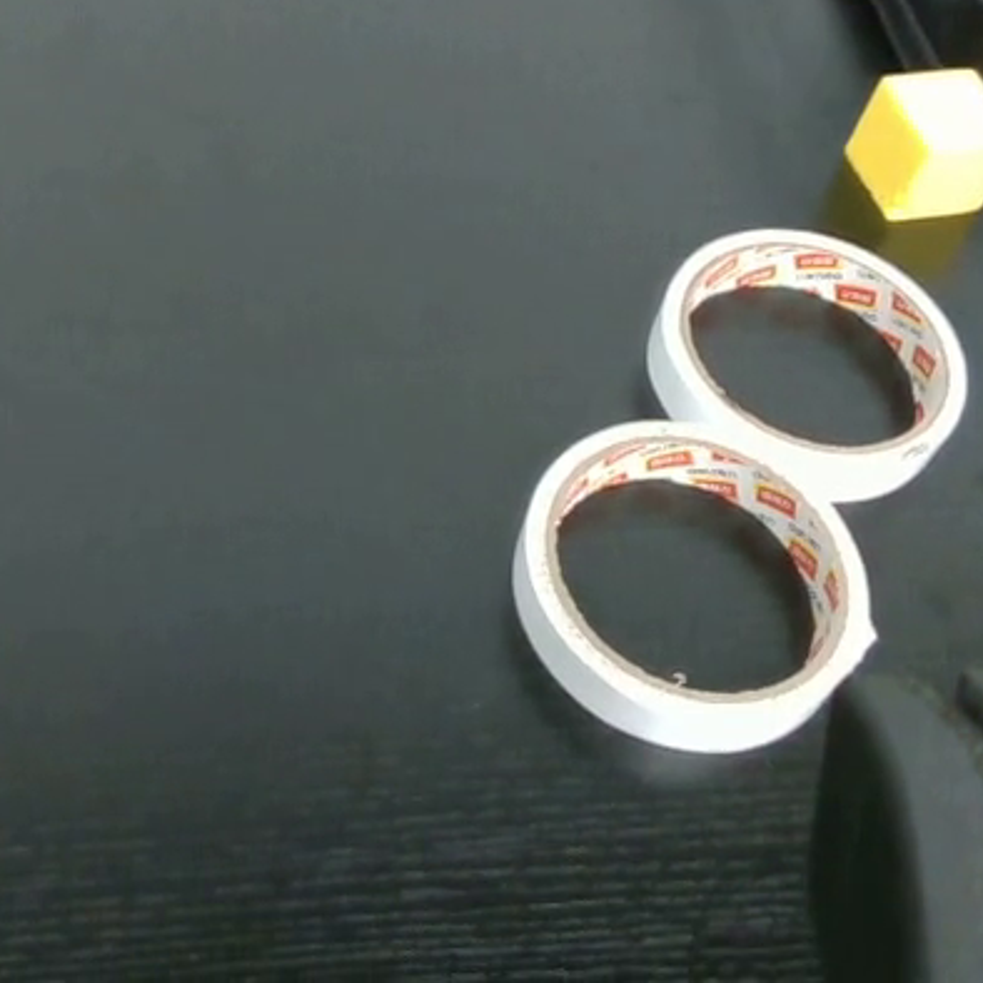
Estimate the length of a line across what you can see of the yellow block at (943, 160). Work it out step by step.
True size ≈ 5.6 cm
Opposite edges: (884, 80), (979, 209)
Size in pixels = √((979 - 884)² + (209 - 80)²) = 160 px
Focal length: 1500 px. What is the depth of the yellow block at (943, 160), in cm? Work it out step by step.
Distance = focal length × true size / size in pixels = 1500 × 5.6 / 160 = 52.5 cm
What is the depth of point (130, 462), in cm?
42.1
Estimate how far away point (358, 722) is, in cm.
38.1
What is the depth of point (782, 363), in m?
0.475
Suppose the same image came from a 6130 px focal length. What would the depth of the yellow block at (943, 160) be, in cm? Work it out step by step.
Distance = focal length × true size / size in pixels = 6130 × 5.6 / 160 = 214.6 cm
